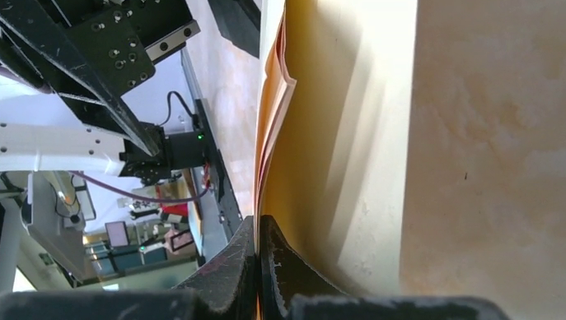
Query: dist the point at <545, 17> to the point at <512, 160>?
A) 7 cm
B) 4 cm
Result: B)
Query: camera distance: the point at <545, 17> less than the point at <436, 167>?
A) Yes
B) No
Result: A)
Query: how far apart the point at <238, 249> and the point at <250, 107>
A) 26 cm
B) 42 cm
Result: A)
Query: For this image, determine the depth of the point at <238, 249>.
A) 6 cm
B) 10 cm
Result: B)
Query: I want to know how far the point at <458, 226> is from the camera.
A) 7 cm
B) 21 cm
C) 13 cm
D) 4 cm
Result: C)
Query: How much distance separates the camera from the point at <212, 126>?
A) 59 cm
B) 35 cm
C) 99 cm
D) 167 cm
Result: A)
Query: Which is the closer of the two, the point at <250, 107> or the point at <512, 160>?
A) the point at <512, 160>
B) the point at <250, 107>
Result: A)
